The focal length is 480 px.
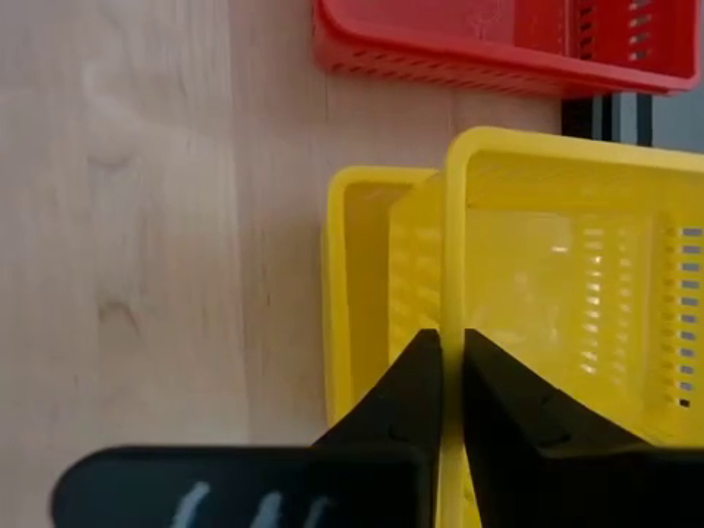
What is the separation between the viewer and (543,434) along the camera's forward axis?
0.191ft

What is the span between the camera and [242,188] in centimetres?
18.0

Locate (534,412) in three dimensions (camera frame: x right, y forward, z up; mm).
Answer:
(26, 64, -21)

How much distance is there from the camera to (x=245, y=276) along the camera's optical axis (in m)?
0.182

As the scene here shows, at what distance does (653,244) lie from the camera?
0.588ft

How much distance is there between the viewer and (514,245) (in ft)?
0.579

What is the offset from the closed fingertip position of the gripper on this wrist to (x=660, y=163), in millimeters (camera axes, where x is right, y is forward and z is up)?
(54, 2, 45)

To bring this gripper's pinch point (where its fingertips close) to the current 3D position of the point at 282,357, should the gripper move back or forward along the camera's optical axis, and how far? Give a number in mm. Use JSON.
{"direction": "forward", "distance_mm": 80}

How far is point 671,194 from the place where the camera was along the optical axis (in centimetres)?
14.6

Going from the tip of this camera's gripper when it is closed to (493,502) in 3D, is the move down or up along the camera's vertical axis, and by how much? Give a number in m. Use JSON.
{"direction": "down", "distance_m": 0.018}

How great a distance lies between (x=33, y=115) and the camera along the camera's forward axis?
0.158 m

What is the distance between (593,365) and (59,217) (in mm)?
201

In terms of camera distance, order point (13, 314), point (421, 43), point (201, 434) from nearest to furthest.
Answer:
point (421, 43) → point (13, 314) → point (201, 434)

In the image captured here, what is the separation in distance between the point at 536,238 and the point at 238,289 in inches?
4.51

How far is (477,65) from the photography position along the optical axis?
0.495 ft

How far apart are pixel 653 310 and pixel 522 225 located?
0.066 metres

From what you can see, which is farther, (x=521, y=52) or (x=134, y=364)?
(x=134, y=364)

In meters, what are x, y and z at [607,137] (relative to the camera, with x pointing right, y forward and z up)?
(0.115, 0.204, 0.057)

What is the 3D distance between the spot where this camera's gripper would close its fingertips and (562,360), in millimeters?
101

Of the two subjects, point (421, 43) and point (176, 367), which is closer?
point (421, 43)

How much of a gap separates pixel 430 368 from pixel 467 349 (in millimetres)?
13

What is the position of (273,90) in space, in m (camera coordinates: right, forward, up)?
(-0.029, 0.182, 0.065)

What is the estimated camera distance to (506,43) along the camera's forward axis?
205mm

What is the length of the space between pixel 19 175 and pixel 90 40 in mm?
49

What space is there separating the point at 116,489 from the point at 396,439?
0.032 m

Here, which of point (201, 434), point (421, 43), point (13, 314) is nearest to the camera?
point (421, 43)

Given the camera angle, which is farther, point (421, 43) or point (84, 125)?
point (84, 125)
